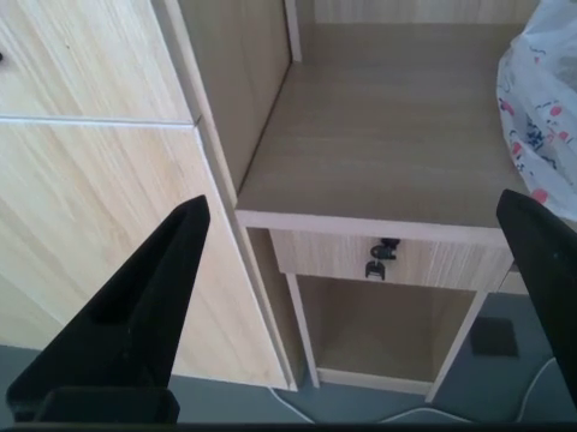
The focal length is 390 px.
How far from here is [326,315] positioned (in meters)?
0.892

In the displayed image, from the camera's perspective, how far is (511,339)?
3.074 ft

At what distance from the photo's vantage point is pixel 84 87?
0.348m

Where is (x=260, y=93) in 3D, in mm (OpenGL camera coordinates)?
(-34, 152, -494)

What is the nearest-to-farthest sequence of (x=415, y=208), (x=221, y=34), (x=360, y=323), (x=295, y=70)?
1. (x=221, y=34)
2. (x=415, y=208)
3. (x=295, y=70)
4. (x=360, y=323)

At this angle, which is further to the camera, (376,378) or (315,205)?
(376,378)

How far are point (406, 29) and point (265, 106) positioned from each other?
0.321 meters

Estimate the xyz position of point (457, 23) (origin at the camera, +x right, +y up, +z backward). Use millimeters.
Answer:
(288, 329, -658)

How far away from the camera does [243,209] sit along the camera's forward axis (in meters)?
0.433

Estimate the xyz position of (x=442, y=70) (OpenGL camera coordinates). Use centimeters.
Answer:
(22.8, 21.5, -57.0)

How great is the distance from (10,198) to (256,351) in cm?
44.8

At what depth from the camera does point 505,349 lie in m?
0.925

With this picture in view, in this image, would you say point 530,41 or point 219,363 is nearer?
point 530,41

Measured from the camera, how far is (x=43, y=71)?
34.3 centimetres

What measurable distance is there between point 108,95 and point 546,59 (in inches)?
17.98

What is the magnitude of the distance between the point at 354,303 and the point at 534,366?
0.454m

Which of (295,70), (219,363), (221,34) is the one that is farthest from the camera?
(219,363)

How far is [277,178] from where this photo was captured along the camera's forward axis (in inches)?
18.09

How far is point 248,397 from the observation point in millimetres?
932

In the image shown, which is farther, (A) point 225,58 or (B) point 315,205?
(B) point 315,205

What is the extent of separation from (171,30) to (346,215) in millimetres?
233

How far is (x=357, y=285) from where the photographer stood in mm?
964

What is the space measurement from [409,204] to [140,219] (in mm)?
309
